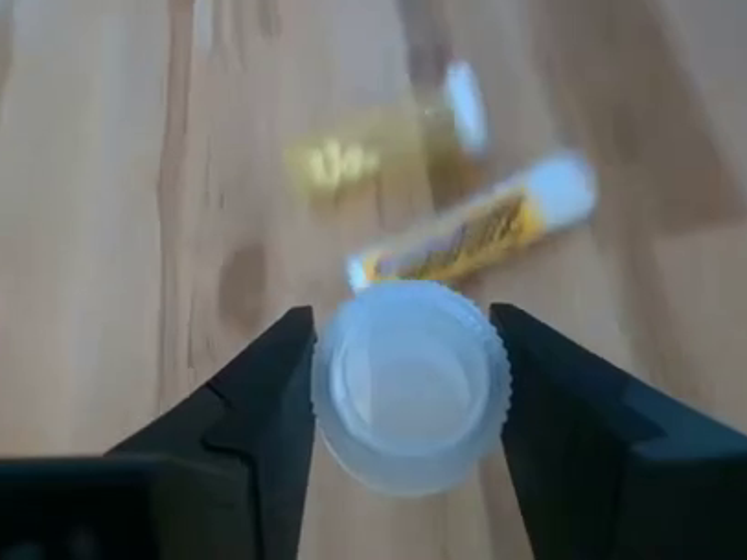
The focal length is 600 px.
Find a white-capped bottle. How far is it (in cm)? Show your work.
Pixel: (413, 385)
Opposite edges: (410, 280), (410, 496)
Size in pixels = 496 - 280 = 216 px
Real size: about 3.2 cm
Distance = focal length * real size / size in pixels = 600 * 3.2 / 216 = 8.9 cm
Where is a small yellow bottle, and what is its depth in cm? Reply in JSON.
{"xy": [365, 159], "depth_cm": 20.2}
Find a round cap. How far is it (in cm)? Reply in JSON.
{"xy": [335, 380], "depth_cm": 9.0}
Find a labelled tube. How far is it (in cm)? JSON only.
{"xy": [473, 229], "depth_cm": 16.8}
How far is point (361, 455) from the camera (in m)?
0.09
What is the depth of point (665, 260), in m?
0.17
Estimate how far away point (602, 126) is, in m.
0.19
